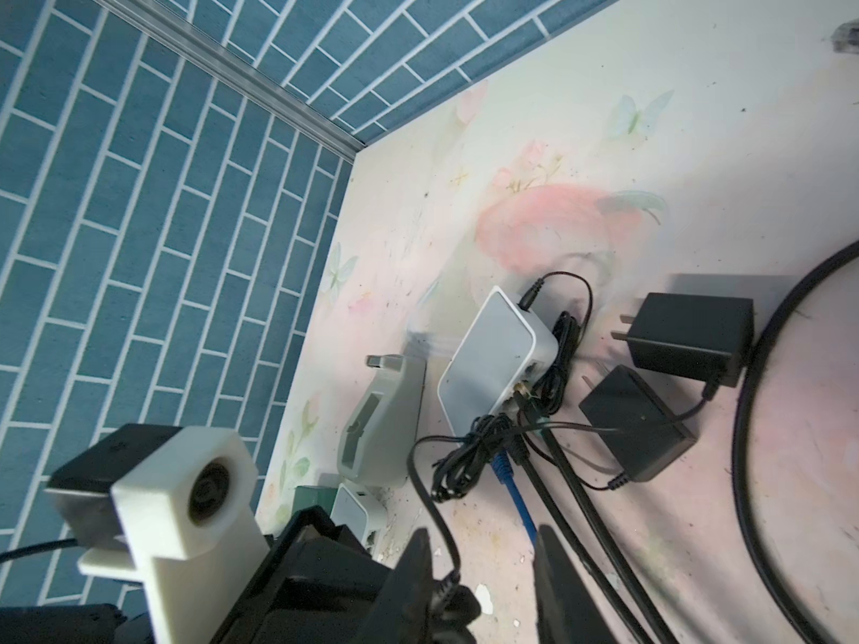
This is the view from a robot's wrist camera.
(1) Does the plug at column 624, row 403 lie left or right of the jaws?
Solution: Right
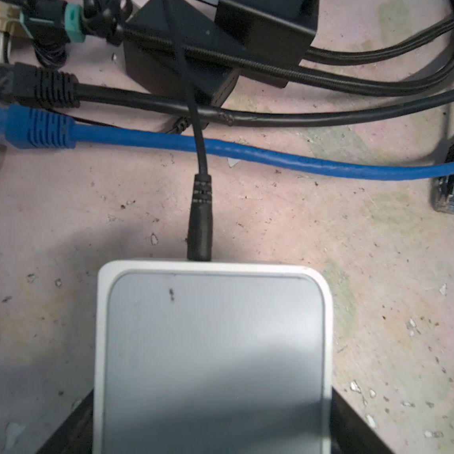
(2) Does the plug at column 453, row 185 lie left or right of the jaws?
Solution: Right
